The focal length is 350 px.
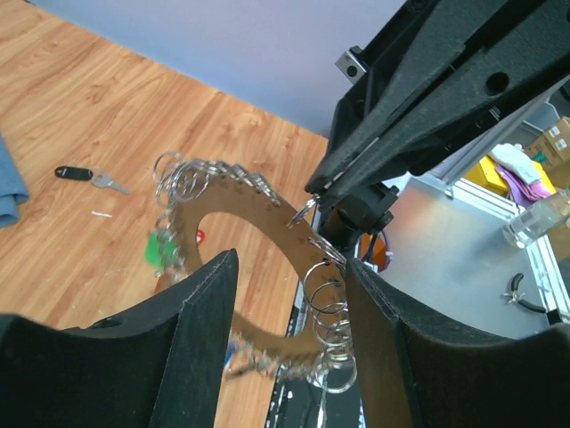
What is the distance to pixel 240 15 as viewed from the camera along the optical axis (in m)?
0.663

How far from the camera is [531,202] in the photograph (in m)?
1.129

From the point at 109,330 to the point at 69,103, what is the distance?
25.08 inches

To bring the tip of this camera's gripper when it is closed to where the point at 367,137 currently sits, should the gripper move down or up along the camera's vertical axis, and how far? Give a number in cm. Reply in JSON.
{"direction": "up", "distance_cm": 4.8}

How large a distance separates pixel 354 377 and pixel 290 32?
612 mm

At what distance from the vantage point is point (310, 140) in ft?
2.418

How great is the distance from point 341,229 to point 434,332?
0.485m

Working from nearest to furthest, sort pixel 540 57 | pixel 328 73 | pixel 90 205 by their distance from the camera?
pixel 540 57 → pixel 90 205 → pixel 328 73

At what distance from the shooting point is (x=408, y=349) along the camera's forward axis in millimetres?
65

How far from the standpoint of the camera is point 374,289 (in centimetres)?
10.0

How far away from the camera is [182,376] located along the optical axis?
0.252 feet

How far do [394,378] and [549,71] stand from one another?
0.496 feet

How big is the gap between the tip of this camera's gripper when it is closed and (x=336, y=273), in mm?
25

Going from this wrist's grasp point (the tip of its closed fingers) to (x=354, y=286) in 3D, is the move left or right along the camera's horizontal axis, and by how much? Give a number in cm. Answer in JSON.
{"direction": "right", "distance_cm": 2.2}

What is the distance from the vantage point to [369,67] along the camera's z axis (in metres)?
0.184

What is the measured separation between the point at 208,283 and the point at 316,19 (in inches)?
26.20

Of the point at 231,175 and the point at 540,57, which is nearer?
the point at 540,57

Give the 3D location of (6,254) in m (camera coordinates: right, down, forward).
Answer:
(-0.335, 0.044, 0.405)

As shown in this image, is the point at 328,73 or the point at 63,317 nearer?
the point at 63,317

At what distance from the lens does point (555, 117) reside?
2124mm

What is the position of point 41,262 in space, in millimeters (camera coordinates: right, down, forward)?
(-300, 54, 414)

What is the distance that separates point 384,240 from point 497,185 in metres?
0.732

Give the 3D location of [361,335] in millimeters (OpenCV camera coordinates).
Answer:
(21, 36, 105)

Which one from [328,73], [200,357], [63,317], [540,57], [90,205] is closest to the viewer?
[200,357]

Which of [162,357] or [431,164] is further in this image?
[431,164]

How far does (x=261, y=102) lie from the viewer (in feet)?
2.596

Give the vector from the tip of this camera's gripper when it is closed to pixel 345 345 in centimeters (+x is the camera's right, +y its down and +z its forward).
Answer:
(2.8, 4.5, 2.2)
